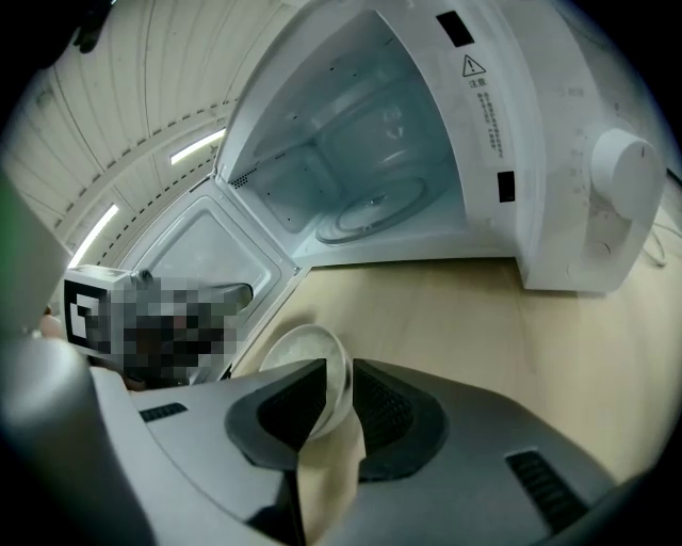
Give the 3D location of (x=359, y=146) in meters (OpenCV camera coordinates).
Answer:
(0.052, -0.316, 0.314)

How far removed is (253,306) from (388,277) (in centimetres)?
23.6

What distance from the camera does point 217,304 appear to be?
0.442 ft

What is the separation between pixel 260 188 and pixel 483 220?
0.330m

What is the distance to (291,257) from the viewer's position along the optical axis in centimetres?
31.4

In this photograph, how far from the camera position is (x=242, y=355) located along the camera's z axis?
0.265m

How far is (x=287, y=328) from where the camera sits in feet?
0.817

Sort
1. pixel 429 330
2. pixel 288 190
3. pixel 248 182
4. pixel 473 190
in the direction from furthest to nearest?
pixel 288 190
pixel 248 182
pixel 429 330
pixel 473 190

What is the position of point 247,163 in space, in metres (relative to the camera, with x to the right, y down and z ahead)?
(-0.142, -0.187, 0.204)

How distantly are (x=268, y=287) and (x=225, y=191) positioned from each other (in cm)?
18.7

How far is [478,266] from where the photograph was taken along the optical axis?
0.440ft

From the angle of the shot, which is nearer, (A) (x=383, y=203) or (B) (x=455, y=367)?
(B) (x=455, y=367)

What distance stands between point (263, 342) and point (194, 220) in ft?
0.769

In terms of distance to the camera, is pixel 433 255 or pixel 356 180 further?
pixel 356 180

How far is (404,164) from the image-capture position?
0.297 m

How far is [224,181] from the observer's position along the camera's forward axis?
0.213 m

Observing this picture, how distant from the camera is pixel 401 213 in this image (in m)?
0.196
